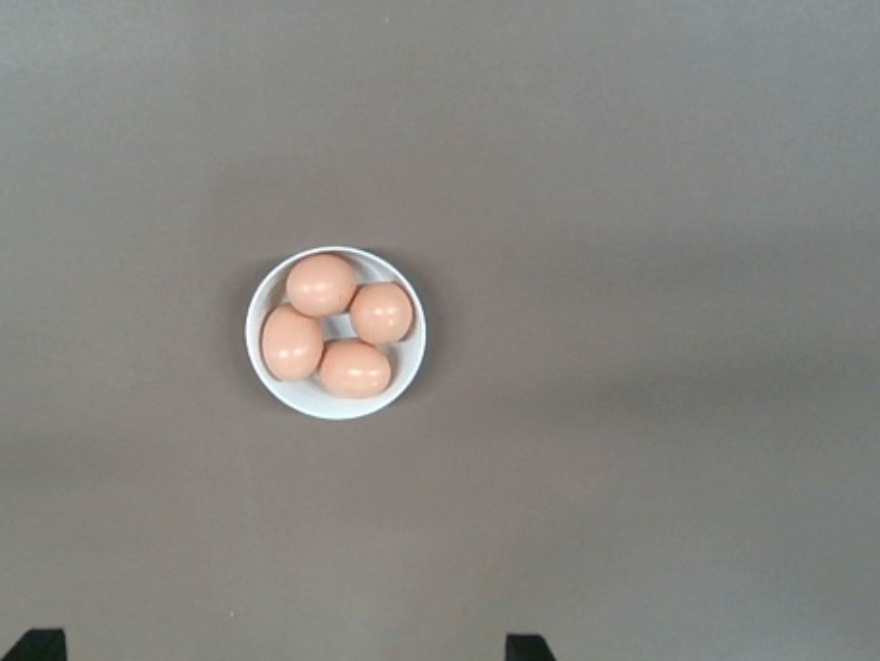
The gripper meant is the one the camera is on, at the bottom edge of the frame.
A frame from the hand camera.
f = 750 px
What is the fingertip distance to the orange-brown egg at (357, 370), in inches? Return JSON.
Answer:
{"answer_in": 13.4}
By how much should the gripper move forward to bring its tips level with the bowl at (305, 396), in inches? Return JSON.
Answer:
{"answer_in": 14.0}
